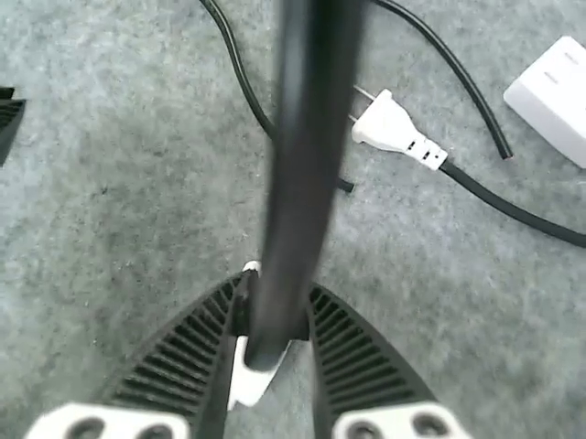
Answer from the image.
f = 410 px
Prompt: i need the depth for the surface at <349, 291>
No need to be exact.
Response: 18 cm

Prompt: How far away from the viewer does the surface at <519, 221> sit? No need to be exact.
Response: 18 cm

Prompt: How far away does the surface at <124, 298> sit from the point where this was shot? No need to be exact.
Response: 19 cm

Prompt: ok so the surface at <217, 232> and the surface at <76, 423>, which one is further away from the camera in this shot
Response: the surface at <217, 232>

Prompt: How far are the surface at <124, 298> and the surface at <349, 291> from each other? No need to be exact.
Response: 10 cm

